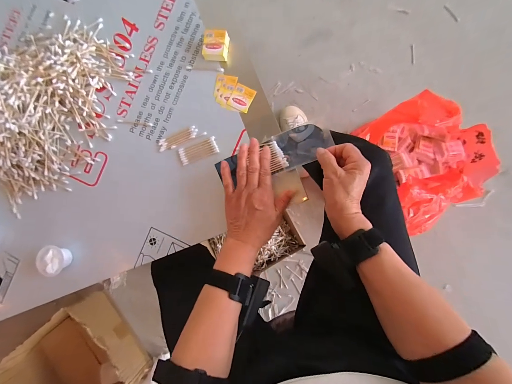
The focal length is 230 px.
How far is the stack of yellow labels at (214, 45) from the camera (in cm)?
42.2
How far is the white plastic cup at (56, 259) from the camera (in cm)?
43.3
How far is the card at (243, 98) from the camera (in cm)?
42.7
